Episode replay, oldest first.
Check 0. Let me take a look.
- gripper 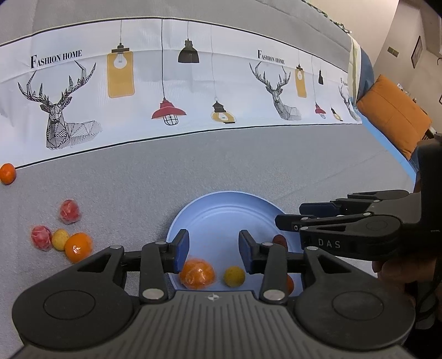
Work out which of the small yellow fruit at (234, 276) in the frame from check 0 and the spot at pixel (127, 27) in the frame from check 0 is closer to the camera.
the small yellow fruit at (234, 276) in the frame from check 0
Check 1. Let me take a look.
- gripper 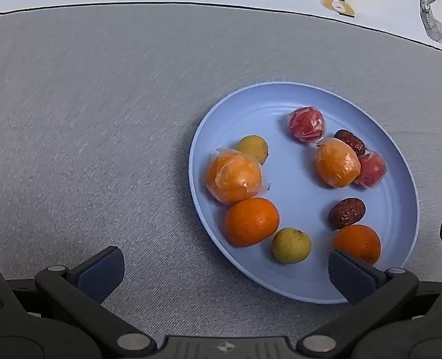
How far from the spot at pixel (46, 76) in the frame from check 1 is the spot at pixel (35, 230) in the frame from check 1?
approximately 6.4 in
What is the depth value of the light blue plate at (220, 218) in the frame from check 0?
approximately 11.7 in
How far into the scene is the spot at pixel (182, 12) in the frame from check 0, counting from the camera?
approximately 14.6 in
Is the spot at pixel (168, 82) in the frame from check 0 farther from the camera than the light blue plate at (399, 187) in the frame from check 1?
yep
